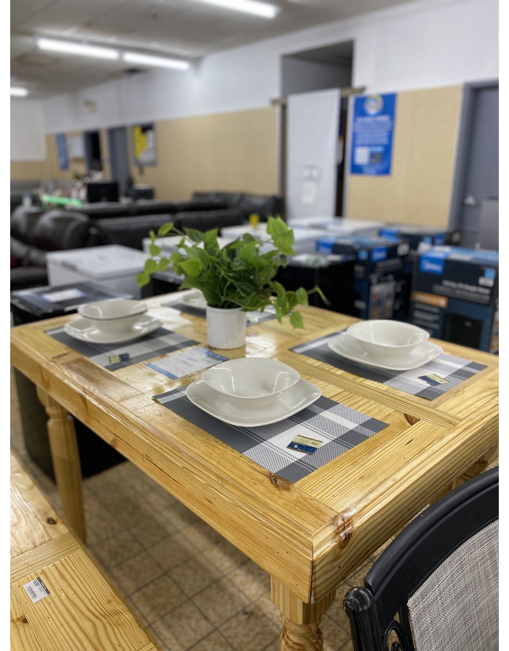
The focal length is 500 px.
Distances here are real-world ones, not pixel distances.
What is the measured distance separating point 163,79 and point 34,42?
250 centimetres

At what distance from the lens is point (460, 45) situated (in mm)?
4750

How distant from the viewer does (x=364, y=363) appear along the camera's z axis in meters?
1.28

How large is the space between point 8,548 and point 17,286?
3651mm

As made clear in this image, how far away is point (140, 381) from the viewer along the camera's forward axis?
4.00ft

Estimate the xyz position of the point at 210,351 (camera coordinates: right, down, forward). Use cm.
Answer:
(-12, 7, 139)

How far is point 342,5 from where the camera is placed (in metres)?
5.25

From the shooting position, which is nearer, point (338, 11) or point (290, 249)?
point (290, 249)

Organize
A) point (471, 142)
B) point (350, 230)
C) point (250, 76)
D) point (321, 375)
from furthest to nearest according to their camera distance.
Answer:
point (250, 76)
point (471, 142)
point (350, 230)
point (321, 375)

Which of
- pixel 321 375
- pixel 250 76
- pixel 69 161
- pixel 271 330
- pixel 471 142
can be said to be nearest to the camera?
pixel 321 375

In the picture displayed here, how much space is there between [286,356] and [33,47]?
766 centimetres

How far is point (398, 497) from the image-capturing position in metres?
0.82

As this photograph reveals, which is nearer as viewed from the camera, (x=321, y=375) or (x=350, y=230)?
(x=321, y=375)

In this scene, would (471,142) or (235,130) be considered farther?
(235,130)

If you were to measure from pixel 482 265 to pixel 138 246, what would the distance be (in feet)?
9.38

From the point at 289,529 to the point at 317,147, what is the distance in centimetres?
613

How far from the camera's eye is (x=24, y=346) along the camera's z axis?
4.85 ft

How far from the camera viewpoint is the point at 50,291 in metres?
2.19

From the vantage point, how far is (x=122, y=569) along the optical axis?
1679mm

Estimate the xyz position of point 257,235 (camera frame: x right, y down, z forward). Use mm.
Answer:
(21, -564, 3117)

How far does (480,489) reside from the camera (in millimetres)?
673

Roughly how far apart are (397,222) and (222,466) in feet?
17.1

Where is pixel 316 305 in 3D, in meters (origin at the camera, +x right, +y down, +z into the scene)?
(0.31, -0.10, 2.51)
